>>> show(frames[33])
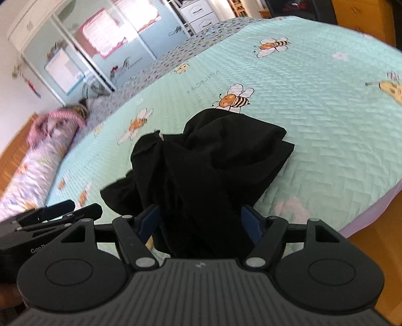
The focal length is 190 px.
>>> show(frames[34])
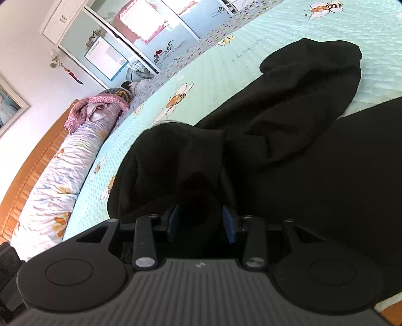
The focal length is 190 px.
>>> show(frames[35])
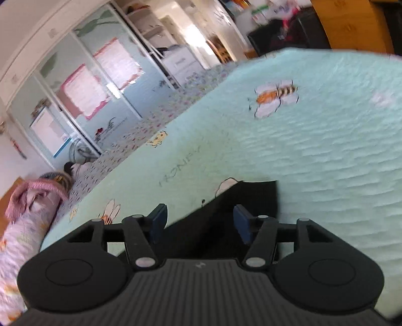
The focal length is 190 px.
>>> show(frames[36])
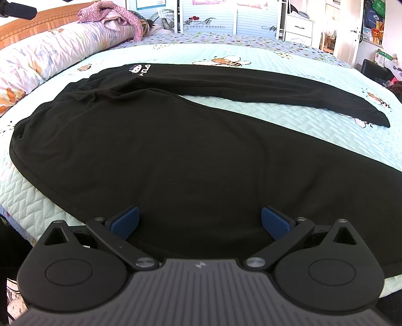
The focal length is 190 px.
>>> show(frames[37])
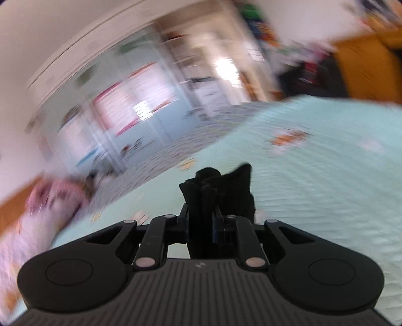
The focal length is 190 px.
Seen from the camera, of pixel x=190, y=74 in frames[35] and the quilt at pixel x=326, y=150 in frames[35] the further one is pixel x=190, y=74 in frames[35].
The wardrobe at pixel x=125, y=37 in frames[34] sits 73.1 inches from the camera.
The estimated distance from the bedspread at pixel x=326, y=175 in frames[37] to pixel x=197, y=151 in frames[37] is 26.3 inches.
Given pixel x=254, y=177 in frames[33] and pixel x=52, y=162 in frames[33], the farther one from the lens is pixel x=52, y=162 in frames[33].
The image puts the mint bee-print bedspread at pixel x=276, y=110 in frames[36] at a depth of 10.6 inches.
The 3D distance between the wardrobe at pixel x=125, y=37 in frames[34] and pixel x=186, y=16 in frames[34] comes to 32.1 inches.
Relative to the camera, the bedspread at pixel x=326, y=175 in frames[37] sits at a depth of 11.3 inches.
